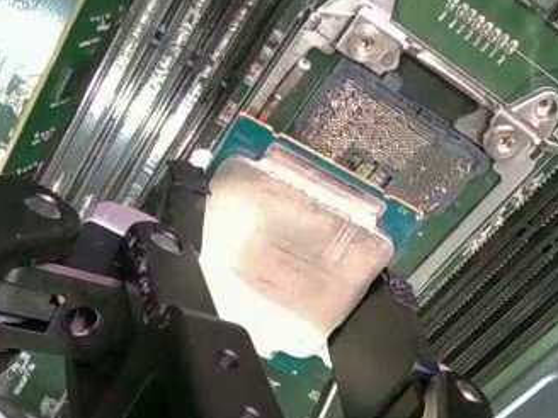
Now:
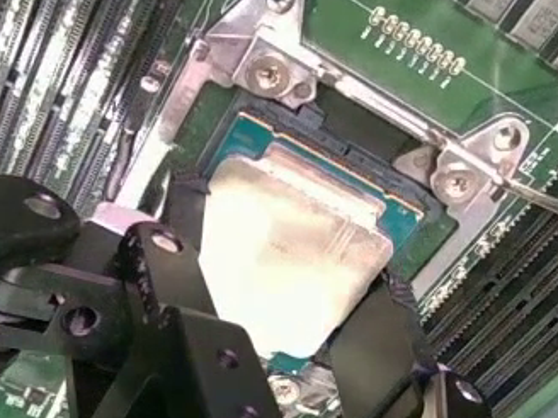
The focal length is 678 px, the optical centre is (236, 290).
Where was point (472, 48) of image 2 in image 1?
[524, 33]
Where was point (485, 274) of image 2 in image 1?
[519, 221]
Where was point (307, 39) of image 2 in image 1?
[396, 19]
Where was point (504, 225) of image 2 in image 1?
[537, 181]
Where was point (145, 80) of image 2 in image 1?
[265, 44]
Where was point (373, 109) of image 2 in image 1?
[445, 76]
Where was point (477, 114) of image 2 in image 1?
[523, 87]
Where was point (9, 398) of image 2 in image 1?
hidden
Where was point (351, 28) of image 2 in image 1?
[431, 11]
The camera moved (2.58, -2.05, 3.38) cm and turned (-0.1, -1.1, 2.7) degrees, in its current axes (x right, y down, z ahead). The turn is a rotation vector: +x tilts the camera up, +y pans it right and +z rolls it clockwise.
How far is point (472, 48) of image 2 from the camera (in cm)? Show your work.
In image 1: (524, 33)
Lens distortion: small
Without the rotation = (524, 33) rotated by (0.1, 1.1, -2.7) degrees = (527, 16)
Shift in x = 527 − 472 = 55 px
Pixels from centre = 527 − 236 = 291 px
Depth = (focal length × move right − pixels from centre × move ahead) ÷ shift = (678 × 2.58 − 291 × 3.38) ÷ 55 = (1749.24 − 983.58) ÷ 55 = 765.66 ÷ 55 = 13.9 cm
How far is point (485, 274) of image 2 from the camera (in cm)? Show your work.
In image 1: (519, 221)
Lens distortion: small
Without the rotation = (519, 221) rotated by (0.1, 1.1, -2.7) degrees = (531, 206)
Shift in y = 206 − 274 = -68 px
Pixels from centre = 206 − 290 = -84 px
Depth = (focal length × move down − pixels from centre × move ahead) ÷ shift = (678 × (-2.05) − (-84) × 3.38) ÷ (-68) = (-1389.9 − (-283.92)) ÷ (-68) = -1105.98 ÷ (-68) = 16.3 cm
